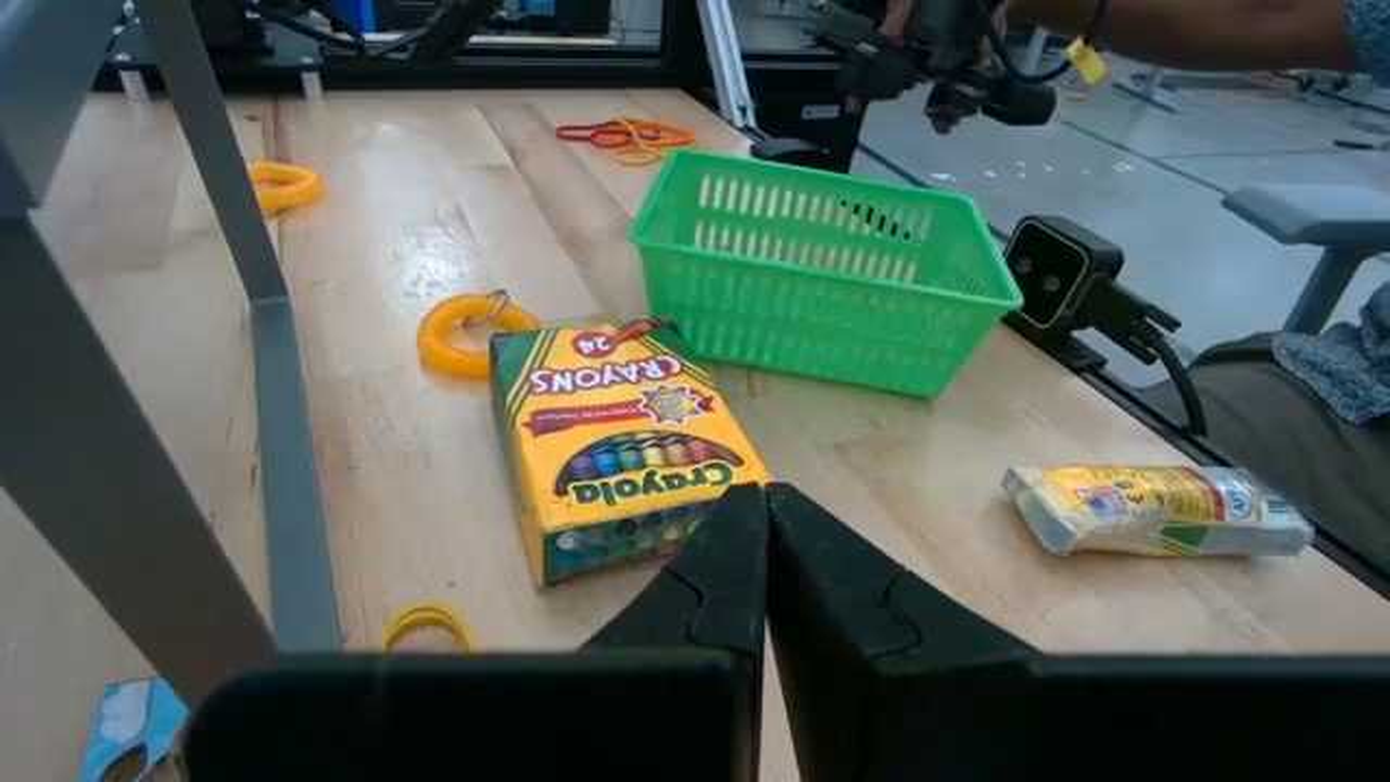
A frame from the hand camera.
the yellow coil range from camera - 301 mm
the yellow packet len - 101 mm
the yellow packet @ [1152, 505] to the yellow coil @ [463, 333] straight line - 270 mm
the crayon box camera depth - 220 mm
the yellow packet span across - 32 mm
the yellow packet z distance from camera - 237 mm
